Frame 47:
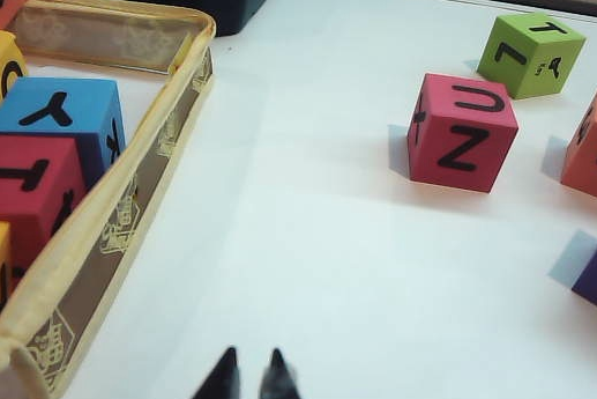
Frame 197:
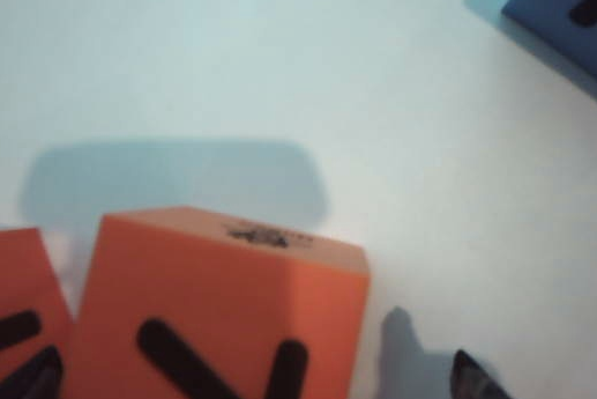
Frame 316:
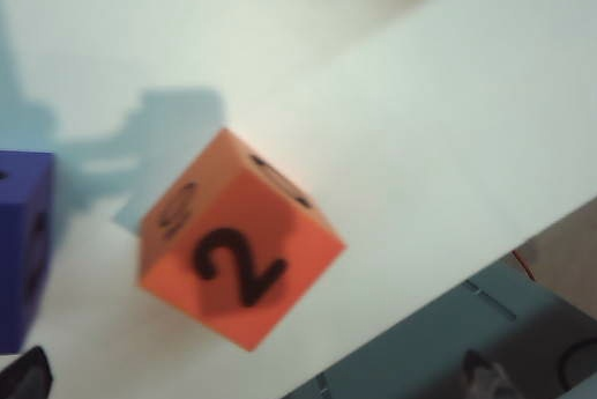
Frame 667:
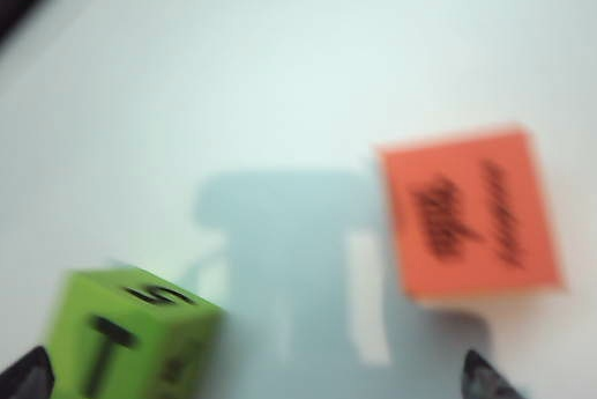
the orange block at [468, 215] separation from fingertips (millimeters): 103
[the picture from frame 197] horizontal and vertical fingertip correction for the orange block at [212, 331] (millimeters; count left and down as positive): [7, -6]
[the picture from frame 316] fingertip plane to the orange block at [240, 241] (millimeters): 73
